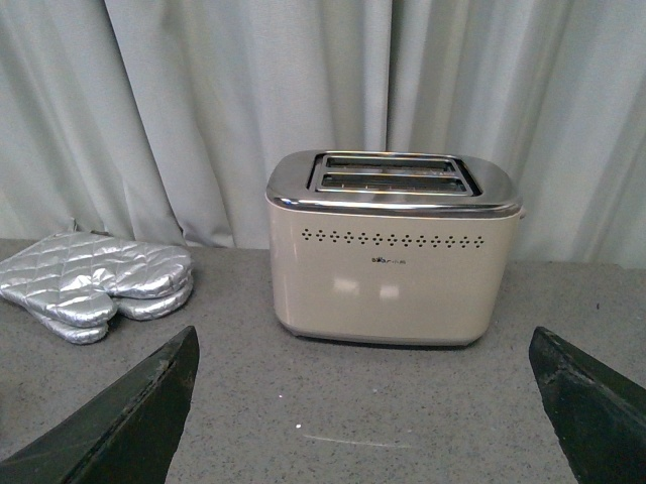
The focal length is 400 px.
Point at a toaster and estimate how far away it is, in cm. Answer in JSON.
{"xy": [394, 253], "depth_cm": 38.5}
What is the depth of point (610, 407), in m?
0.075
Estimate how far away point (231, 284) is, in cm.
56.2
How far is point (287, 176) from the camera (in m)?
0.415
